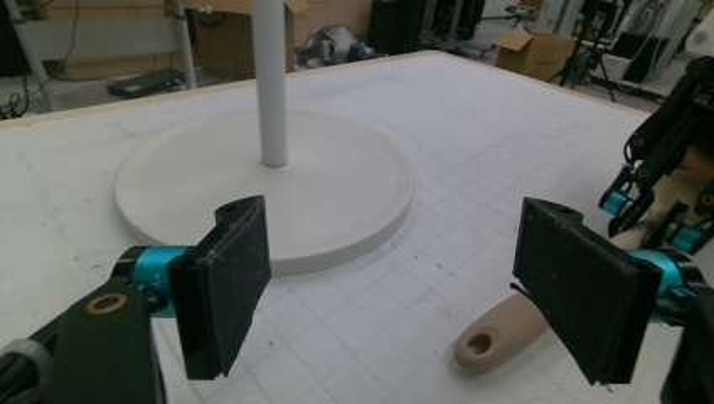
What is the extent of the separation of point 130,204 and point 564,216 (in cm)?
22.6

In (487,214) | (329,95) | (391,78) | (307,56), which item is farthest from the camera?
(307,56)

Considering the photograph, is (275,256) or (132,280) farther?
(275,256)

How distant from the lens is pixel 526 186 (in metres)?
0.300

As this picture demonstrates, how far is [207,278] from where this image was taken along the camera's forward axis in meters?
0.067

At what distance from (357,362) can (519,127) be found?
341 mm

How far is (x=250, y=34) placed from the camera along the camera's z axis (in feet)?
6.703

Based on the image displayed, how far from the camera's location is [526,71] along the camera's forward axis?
2578 mm

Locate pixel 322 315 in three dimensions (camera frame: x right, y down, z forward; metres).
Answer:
(-0.016, 0.056, 0.178)

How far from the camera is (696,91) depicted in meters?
0.216

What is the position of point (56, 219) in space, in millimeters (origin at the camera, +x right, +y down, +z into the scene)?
(-178, 11, 215)

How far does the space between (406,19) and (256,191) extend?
2880 millimetres

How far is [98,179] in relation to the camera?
0.252 m

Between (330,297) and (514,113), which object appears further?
(514,113)

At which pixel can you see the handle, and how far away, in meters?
[497,335], 0.157 meters

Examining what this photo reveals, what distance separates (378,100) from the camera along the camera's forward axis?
1.406ft

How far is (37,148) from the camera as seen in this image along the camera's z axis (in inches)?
10.90

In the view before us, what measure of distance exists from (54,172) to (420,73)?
0.455 m
